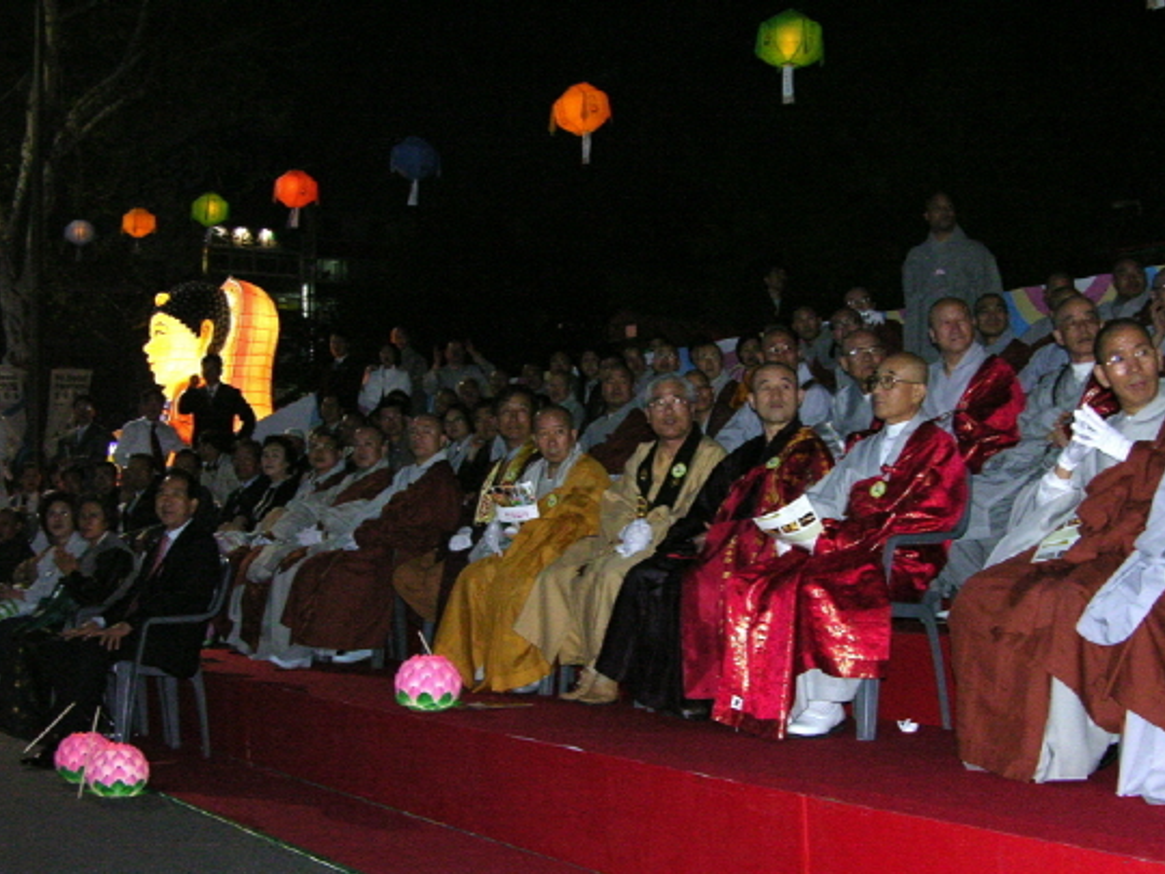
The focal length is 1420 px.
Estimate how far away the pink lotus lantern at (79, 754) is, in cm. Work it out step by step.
Edge pixels: (96, 732), (63, 780)
Real size: about 25.6 cm
Size in pixels = sqrt((96 - 63)^2 + (780 - 732)^2) = 58 px
Distance from the camera = focal length * real size / size in pixels = 1420 * 25.6 / 58 = 626.8 cm
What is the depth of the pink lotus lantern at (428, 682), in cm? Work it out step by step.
Edge pixels: (393, 683), (462, 683)
Real size: about 28.2 cm
Size in pixels = 462 - 393 = 69 px
Distance from the camera = focal length * real size / size in pixels = 1420 * 28.2 / 69 = 580.3 cm
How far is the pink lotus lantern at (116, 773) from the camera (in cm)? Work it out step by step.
Edge pixels: (83, 770), (150, 770)
Real size: about 28.0 cm
Size in pixels = 150 - 83 = 67 px
Distance from the camera = focal length * real size / size in pixels = 1420 * 28.0 / 67 = 593.4 cm
